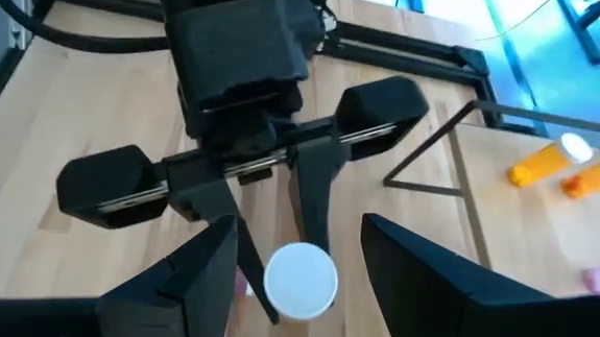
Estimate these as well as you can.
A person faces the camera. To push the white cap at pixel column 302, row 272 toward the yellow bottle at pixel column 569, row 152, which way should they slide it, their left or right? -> left
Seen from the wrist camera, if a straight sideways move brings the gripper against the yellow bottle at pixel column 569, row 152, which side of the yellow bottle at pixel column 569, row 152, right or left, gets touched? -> left
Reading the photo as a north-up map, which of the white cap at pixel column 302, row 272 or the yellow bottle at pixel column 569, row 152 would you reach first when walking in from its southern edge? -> the white cap
